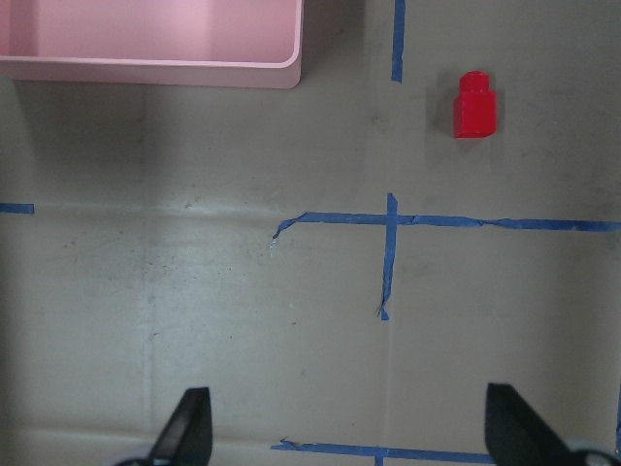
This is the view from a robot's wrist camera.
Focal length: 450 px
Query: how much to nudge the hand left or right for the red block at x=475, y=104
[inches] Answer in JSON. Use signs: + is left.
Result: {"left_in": -5.3}
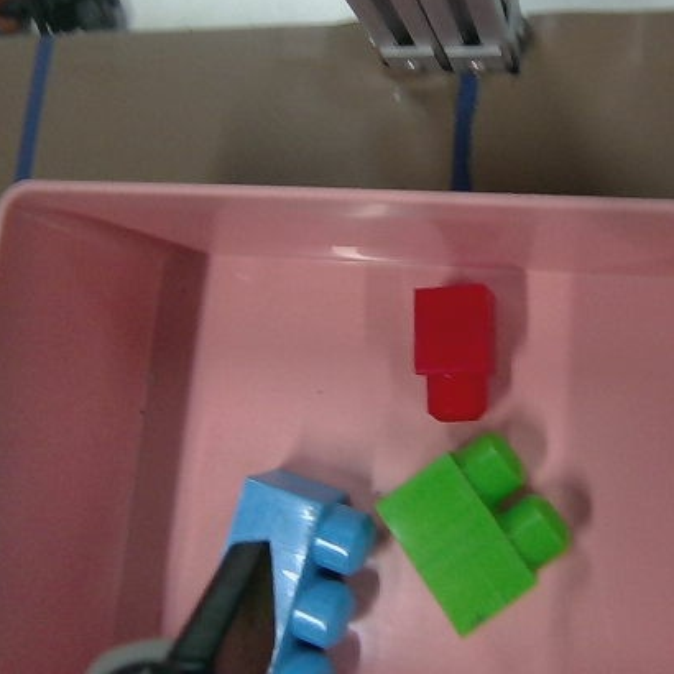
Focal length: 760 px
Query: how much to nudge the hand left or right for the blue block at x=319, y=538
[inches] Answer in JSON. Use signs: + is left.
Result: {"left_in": 2.7}
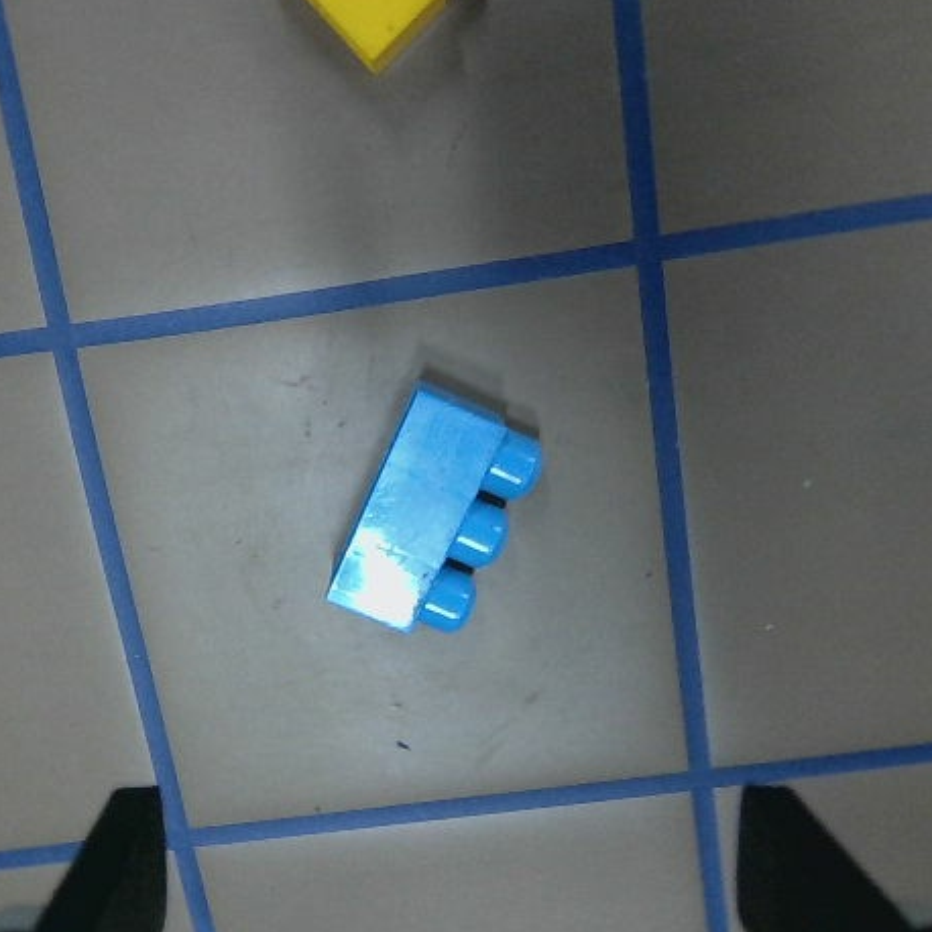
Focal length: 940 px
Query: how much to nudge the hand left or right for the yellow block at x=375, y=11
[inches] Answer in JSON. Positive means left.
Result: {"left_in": 0.7}
